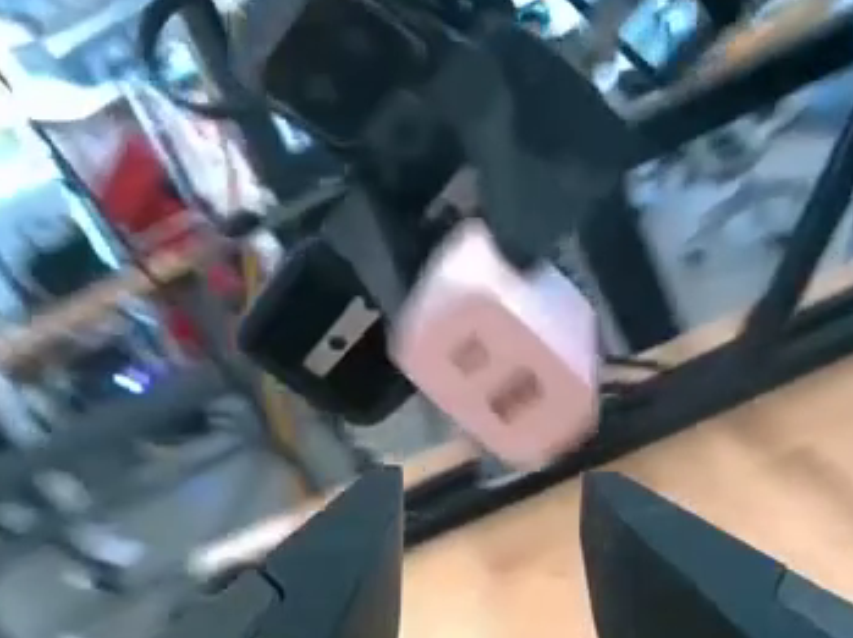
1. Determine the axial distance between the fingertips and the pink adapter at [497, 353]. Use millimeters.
65
